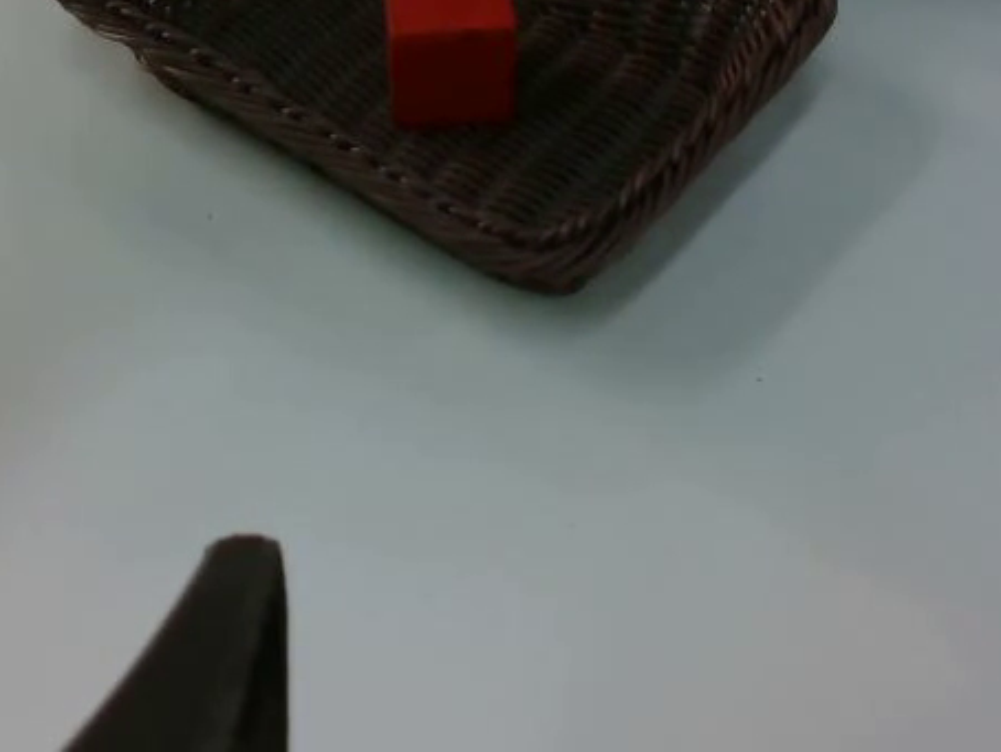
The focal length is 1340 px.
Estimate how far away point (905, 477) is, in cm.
44.1
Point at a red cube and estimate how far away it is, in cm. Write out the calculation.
Location: (450, 23)
Opposite edges: (389, 41), (515, 33)
Size in the image = sqrt((515 - 389)^2 + (41 - 33)^2) = 126 px
Actual size: about 4.8 cm
Distance from the camera = focal length * actual size / size in the image = 1340 * 4.8 / 126 = 51.0 cm
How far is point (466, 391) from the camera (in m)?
0.477
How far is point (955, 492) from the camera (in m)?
0.436
